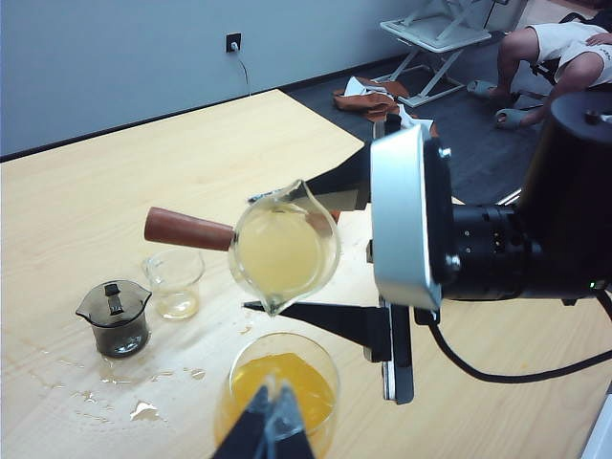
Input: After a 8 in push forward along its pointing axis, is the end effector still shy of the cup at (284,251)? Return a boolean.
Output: False
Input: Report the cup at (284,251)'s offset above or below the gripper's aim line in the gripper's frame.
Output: Down by 1.9 in
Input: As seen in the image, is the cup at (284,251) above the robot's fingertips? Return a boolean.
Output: True
